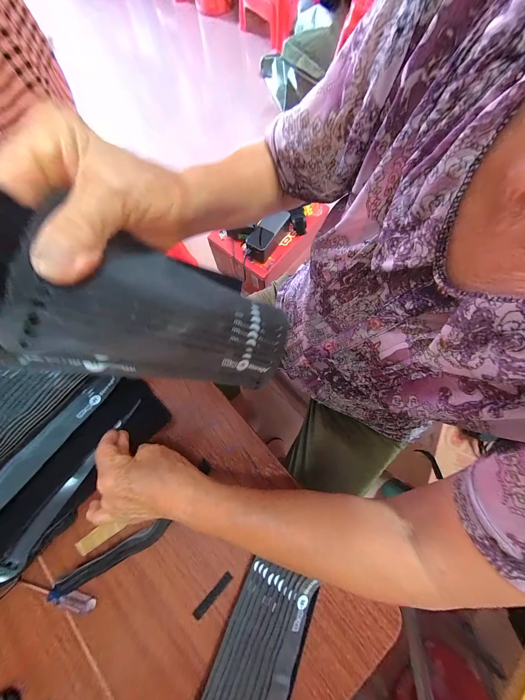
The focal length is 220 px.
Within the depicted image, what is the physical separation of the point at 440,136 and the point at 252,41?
7.375 feet

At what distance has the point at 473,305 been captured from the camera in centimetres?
13.8

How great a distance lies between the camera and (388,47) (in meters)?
0.138

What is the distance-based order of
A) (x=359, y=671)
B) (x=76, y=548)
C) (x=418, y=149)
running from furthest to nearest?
(x=76, y=548) → (x=359, y=671) → (x=418, y=149)

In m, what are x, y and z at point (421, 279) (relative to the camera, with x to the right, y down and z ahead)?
(0.123, -0.054, 0.171)

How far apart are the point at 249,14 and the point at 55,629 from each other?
2538 millimetres

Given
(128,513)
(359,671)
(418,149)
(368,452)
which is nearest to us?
(418,149)

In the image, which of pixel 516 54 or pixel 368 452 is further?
pixel 368 452

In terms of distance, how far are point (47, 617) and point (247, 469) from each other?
27.1 cm

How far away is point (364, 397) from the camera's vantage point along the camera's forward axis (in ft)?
0.970

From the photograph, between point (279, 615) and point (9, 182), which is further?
point (279, 615)

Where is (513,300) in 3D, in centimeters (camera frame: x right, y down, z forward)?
(14.3, -2.8, 12.6)

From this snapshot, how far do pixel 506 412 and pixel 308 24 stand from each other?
1.894 metres

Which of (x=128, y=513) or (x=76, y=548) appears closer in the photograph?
(x=128, y=513)

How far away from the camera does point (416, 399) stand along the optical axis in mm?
210

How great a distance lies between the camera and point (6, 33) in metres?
0.346

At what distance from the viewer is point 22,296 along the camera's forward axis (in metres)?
0.112

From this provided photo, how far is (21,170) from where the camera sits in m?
0.110

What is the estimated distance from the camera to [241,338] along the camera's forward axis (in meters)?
0.208

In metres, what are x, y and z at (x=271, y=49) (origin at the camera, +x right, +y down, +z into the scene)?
(0.062, -1.973, 1.456)

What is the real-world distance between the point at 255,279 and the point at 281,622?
0.590m

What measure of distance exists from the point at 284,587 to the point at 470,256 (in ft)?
1.156

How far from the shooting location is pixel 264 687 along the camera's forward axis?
8.56 inches
